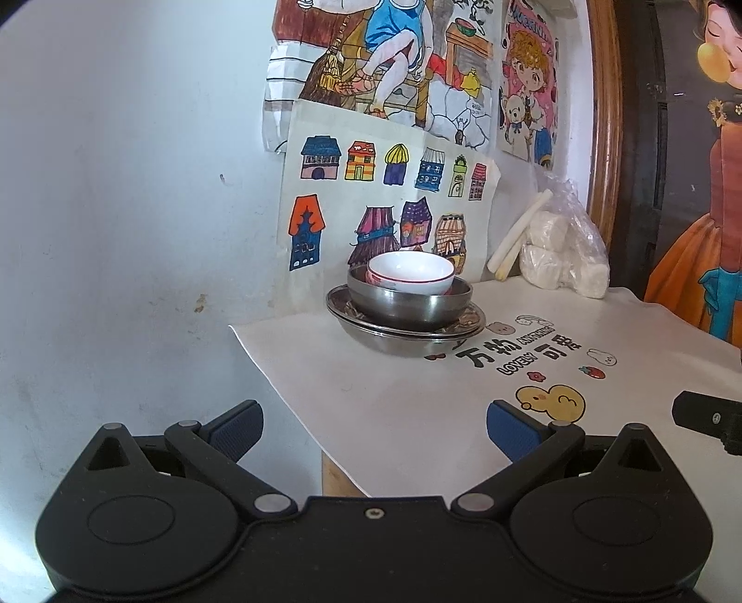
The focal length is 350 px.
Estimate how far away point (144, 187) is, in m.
0.247
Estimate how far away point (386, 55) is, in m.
0.341
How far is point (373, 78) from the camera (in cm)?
34.5
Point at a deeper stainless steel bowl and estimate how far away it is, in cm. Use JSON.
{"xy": [393, 308], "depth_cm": 30.8}
